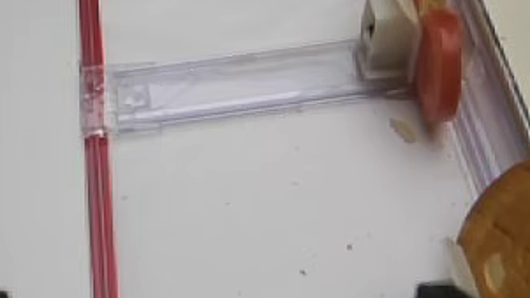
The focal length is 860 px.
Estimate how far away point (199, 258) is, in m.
0.361
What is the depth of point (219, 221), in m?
0.370
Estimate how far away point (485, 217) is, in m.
0.329
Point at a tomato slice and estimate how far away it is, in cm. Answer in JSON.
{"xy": [437, 81], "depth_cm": 34.9}
